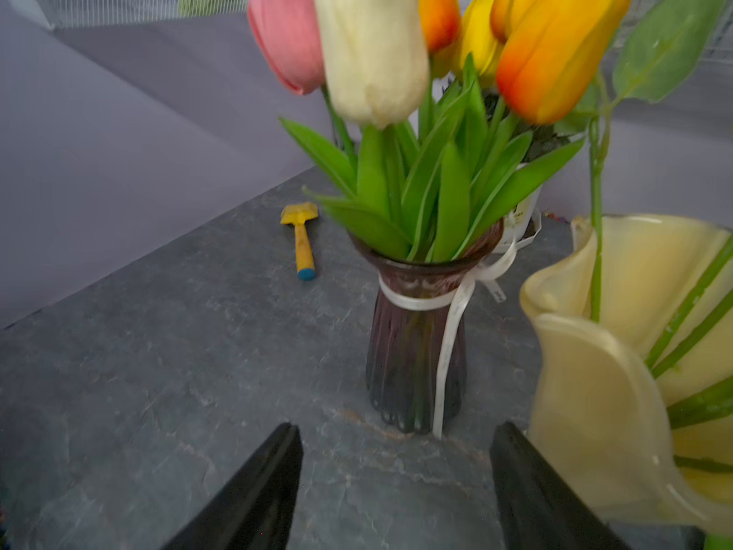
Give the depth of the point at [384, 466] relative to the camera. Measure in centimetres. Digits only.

29.4

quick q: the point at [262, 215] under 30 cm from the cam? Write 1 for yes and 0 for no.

0

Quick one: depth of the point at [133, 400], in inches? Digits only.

14.5

